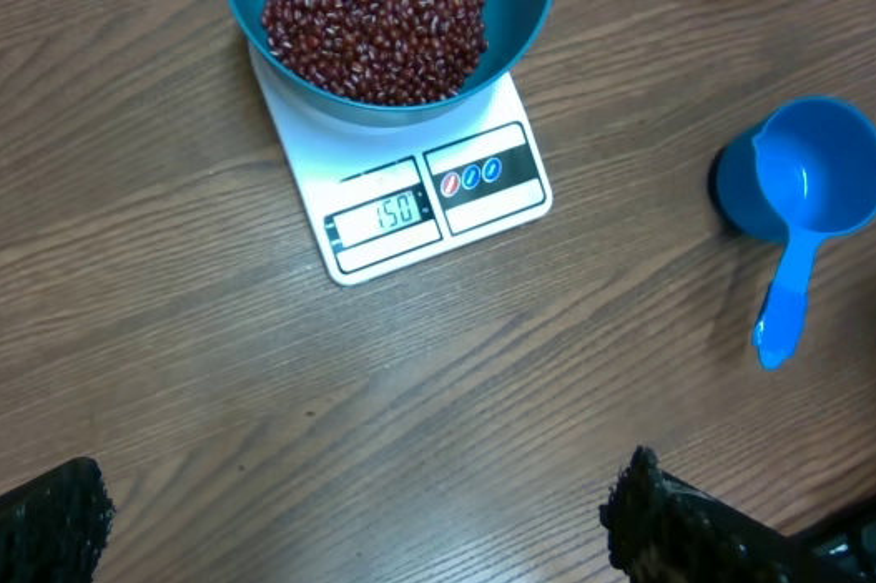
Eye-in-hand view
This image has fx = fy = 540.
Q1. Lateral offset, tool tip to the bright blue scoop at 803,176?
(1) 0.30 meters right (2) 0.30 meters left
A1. (1) 0.30 meters right

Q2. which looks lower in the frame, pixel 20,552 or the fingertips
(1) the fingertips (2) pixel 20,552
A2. (2) pixel 20,552

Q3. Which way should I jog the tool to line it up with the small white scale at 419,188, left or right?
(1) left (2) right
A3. (2) right

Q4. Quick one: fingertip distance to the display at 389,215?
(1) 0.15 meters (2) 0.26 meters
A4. (2) 0.26 meters

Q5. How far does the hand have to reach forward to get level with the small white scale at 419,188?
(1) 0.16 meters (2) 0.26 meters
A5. (2) 0.26 meters

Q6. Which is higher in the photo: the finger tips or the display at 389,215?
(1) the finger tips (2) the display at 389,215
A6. (2) the display at 389,215

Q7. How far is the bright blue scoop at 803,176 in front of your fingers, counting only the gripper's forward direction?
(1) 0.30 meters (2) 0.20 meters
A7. (1) 0.30 meters

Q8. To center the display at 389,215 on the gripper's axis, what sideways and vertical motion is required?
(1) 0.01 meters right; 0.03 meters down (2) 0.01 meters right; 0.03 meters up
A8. (1) 0.01 meters right; 0.03 meters down

